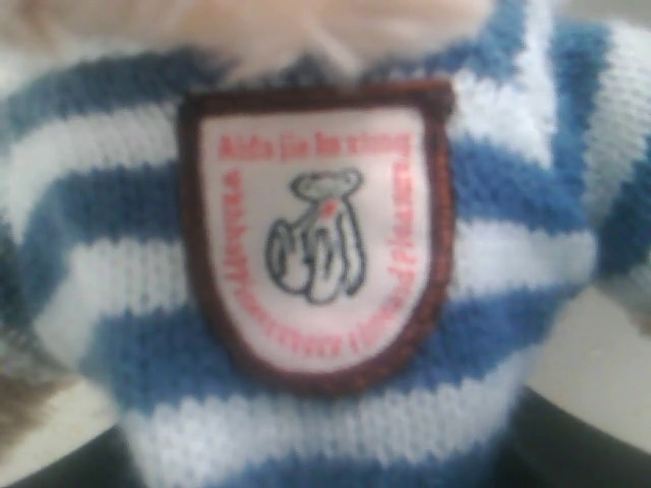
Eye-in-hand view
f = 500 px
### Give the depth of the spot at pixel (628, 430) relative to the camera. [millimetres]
roughly 199 millimetres

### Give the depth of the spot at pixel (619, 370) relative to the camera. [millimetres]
roughly 198 millimetres

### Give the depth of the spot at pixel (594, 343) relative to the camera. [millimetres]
roughly 199 millimetres

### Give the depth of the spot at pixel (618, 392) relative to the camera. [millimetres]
roughly 199 millimetres

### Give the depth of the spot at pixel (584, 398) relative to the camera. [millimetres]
roughly 202 millimetres

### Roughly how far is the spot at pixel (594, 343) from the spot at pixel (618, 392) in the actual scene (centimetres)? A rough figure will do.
roughly 2 centimetres

